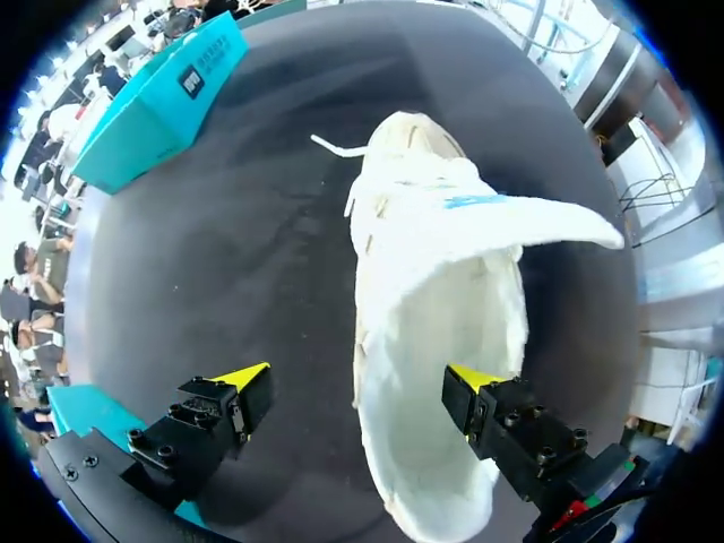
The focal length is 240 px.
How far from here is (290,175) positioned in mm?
222

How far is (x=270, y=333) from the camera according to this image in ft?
0.639

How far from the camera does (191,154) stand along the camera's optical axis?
0.252 meters

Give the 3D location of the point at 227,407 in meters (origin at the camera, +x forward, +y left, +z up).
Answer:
(0.062, 0.044, -0.043)

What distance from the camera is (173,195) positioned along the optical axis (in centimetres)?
24.1

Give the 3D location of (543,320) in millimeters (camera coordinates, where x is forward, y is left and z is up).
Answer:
(172, -170, -41)

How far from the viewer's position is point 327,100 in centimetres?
24.1

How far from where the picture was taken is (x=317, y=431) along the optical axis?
0.574 ft

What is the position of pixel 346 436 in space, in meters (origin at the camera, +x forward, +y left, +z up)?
(0.172, 0.011, -0.136)

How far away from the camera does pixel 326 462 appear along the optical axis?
168mm

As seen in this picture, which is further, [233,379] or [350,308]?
[350,308]

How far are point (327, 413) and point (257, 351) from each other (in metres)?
0.082

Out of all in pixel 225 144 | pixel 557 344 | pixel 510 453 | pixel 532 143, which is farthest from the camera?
pixel 225 144

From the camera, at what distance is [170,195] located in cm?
24.2

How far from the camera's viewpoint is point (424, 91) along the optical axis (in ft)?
0.760

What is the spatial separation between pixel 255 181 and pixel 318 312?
0.516 feet

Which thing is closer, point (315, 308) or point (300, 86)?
point (315, 308)

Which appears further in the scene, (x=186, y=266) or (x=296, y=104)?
(x=296, y=104)

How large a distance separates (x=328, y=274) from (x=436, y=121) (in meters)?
0.207

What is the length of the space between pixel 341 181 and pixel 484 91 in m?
0.259

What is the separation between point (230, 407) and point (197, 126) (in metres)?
0.403

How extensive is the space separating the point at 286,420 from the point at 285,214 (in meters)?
0.190

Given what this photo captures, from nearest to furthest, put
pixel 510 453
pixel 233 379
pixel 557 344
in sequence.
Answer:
pixel 510 453
pixel 233 379
pixel 557 344
